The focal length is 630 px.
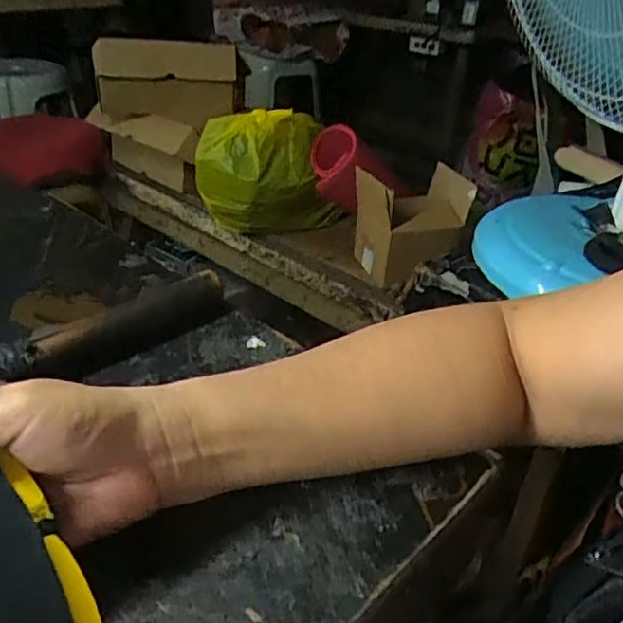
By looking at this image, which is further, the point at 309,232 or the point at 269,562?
the point at 309,232

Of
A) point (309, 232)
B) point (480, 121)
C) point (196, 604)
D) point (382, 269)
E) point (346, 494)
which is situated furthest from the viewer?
point (480, 121)

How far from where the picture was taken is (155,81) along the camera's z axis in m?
1.31

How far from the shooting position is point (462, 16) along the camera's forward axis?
177.9 centimetres

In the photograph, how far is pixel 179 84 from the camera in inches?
51.96

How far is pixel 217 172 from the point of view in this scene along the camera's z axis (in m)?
1.06

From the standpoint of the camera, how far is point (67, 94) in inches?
79.19

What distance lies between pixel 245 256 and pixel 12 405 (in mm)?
969

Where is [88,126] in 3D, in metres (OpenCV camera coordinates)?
(-0.474, -0.394, 1.350)

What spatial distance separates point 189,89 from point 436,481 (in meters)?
1.19

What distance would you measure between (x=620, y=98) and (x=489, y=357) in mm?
322

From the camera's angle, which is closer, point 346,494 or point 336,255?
point 346,494

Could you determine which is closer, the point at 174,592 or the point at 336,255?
the point at 174,592

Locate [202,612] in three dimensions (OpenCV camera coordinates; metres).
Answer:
(-0.047, 0.131, 0.278)

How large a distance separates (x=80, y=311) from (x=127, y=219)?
1055 mm

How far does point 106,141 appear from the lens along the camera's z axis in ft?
4.57

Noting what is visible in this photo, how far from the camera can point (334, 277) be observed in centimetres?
106.3

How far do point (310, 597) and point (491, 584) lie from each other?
161 mm

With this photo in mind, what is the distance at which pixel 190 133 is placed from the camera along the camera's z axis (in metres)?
1.19

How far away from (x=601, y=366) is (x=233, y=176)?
0.84m

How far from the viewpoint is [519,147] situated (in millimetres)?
1827

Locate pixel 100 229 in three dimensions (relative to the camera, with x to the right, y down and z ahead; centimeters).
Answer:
(-19.7, -7.7, 59.1)

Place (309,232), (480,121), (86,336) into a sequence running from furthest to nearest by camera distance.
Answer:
(480,121)
(309,232)
(86,336)
